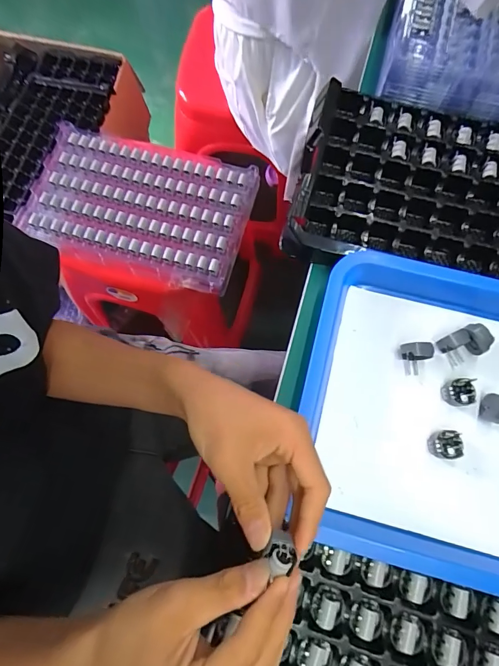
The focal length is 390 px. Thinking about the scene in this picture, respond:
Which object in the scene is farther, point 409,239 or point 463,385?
point 409,239

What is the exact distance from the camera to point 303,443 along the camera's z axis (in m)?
0.26

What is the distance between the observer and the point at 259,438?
26.1 centimetres

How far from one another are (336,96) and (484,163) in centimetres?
17.6

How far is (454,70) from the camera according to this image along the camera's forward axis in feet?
1.34

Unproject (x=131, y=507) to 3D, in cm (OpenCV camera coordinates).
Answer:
(-13.6, 20.1, 45.0)

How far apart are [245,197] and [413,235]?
13.99 inches

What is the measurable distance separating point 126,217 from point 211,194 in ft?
0.49

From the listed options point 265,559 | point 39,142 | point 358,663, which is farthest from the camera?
point 39,142

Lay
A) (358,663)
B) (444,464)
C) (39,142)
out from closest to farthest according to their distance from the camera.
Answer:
(358,663), (444,464), (39,142)

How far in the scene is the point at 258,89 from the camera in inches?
26.54

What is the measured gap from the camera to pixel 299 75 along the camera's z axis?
59.9 centimetres

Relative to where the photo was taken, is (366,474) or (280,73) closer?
(366,474)

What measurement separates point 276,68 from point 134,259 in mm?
386

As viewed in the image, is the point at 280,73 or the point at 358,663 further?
the point at 280,73

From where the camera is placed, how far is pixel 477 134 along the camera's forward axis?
1.413 feet

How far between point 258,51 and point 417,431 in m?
0.61

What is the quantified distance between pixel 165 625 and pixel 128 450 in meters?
0.28

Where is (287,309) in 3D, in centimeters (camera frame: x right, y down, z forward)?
(12.6, -7.8, 131.5)

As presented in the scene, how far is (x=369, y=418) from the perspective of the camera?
36.7cm

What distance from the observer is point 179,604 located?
0.738ft

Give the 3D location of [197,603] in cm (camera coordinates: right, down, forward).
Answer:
(-3.0, 15.6, 22.5)

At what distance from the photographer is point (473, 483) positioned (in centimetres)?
34.9
